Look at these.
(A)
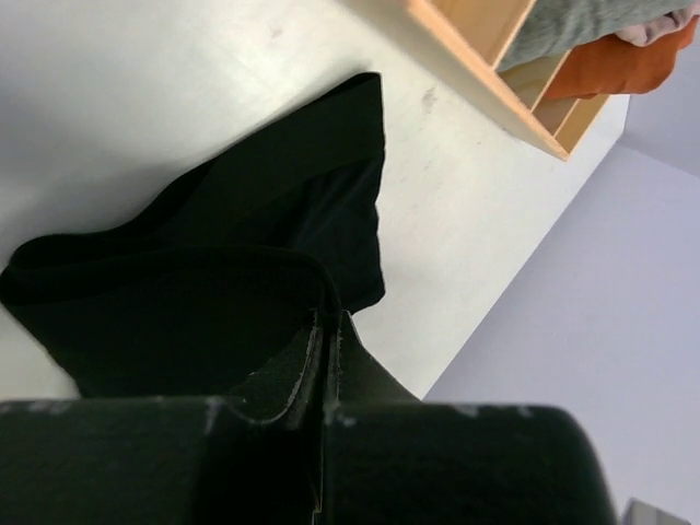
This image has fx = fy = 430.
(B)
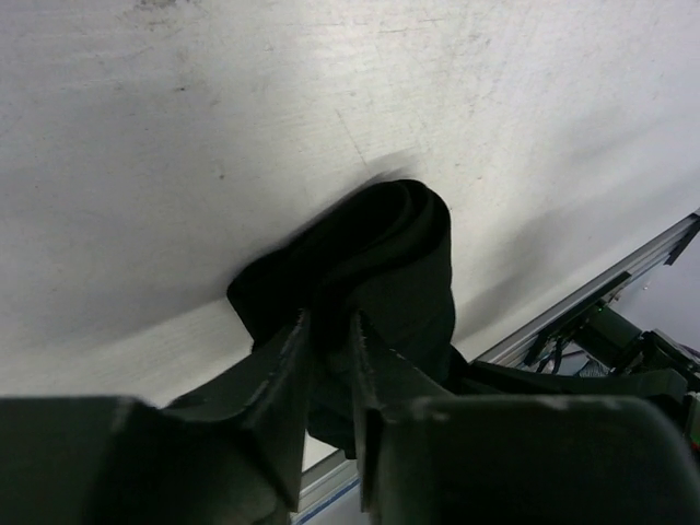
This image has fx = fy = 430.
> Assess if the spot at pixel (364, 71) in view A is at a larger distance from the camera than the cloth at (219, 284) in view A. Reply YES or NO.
YES
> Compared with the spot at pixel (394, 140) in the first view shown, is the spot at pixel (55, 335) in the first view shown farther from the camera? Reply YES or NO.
NO
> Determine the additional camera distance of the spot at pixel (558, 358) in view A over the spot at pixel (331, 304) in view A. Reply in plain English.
With the spot at pixel (331, 304) in view A set to zero depth, the spot at pixel (558, 358) in view A sits at 0.674 metres.
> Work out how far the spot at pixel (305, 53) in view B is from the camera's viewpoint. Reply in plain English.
From where the picture was taken, the spot at pixel (305, 53) in view B is about 0.114 metres away.
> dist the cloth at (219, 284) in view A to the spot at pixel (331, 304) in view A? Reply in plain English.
Taking depth into account, the cloth at (219, 284) in view A and the spot at pixel (331, 304) in view A are 0.065 metres apart.
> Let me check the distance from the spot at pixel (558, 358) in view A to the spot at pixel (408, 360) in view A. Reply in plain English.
The Euclidean distance from the spot at pixel (558, 358) in view A to the spot at pixel (408, 360) in view A measures 0.378 metres.
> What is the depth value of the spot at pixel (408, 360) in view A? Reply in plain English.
As far as I can tell, the spot at pixel (408, 360) in view A is 0.615 metres from the camera.
